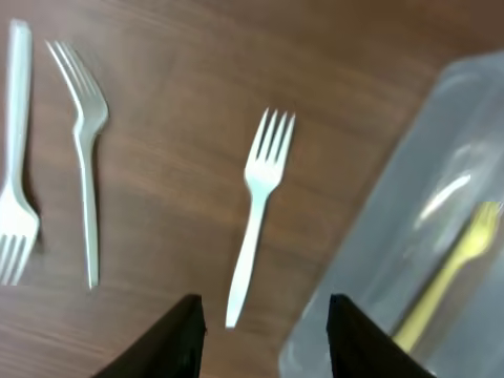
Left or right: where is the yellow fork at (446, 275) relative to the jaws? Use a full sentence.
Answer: Aligning the TCP with the yellow fork at (446, 275) requires a shift to the right.
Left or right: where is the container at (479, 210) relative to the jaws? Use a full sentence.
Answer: Aligning the TCP with the container at (479, 210) requires a shift to the right.
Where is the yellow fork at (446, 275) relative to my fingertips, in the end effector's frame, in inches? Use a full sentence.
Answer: In the end effector's frame, the offset from the fingertips to the yellow fork at (446, 275) is 6.1 in to the right, 4.9 in down and 6.4 in forward.
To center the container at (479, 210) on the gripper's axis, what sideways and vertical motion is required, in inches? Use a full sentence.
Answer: To center the container at (479, 210) on the tool axis, the gripper moves 6.9 in to the right and 2.6 in down.
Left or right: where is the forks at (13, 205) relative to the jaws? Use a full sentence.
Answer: Aligning the TCP with the forks at (13, 205) requires a shift to the left.
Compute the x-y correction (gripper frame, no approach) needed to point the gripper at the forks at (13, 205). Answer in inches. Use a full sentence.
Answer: In the end effector's frame, pointing the fingers straight at the forks at (13, 205) calls for a shift of 6.9 in to the left and 1.5 in down.
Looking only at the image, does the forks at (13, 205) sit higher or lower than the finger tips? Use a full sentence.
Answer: The forks at (13, 205) is higher in the image.
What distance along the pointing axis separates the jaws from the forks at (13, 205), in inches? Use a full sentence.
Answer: The forward offset of the forks at (13, 205) from the gripper's fingertips along the gripper's axis is 5.2 in.
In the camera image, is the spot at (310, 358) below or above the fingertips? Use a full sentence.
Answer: In the camera image, the spot at (310, 358) is below the fingertips.
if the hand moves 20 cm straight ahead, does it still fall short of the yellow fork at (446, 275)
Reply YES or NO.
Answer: NO
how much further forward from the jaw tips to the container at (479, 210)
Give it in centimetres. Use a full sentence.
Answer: To be level with the container at (479, 210), the gripper must still advance 17.4 cm.
